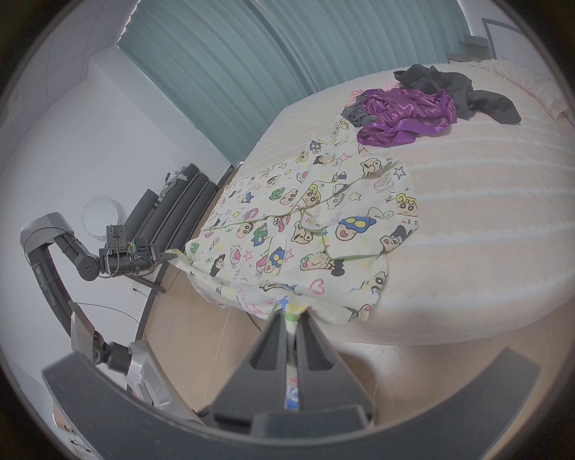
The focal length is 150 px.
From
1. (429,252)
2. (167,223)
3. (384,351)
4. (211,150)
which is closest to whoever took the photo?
(429,252)

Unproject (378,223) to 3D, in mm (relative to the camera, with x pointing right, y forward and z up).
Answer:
(121, 189, 9)

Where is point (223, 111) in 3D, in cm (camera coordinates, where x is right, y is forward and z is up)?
(-79.8, 155.9, 148.1)

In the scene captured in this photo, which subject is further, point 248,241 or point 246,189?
point 246,189

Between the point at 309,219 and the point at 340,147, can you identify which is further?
the point at 340,147

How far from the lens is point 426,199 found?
185mm

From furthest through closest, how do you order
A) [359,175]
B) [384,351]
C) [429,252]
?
[384,351] > [359,175] > [429,252]

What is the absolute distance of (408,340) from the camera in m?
0.154

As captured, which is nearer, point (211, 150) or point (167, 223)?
point (167, 223)

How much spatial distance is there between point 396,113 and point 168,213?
2.083 m

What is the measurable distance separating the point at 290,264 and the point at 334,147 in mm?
314

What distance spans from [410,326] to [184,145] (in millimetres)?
2531

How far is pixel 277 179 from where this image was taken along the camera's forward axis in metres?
0.445

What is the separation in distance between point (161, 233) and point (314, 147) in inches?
72.09

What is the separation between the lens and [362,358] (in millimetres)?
409

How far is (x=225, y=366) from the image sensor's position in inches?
24.51

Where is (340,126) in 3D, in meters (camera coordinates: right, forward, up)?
(0.148, 0.374, 0.292)

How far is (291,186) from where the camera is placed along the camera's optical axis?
0.380 meters

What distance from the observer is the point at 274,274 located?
0.252 metres

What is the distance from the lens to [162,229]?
4.796ft

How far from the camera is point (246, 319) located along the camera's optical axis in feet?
2.455

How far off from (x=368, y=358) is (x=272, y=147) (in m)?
0.923

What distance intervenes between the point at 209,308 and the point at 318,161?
1097 millimetres
